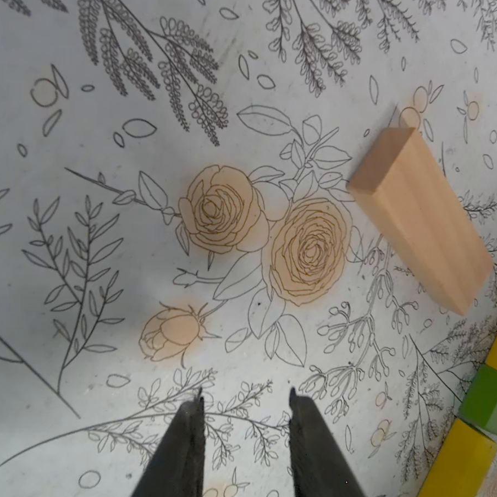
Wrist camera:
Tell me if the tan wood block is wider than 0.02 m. yes
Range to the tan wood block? It's 0.145 m away.
